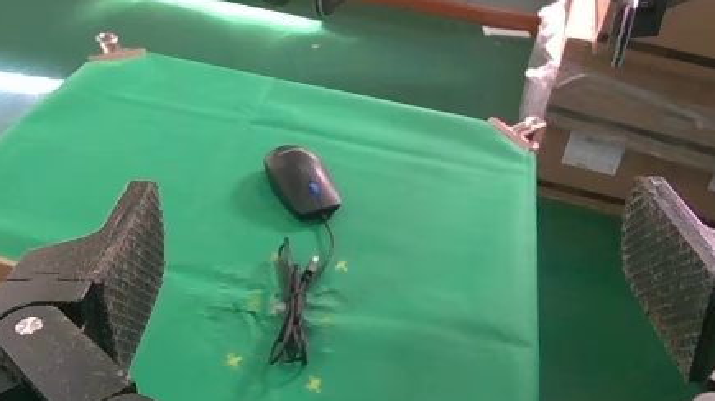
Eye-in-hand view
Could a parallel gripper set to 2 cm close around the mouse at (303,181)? no
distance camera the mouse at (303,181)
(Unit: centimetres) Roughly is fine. 73 cm
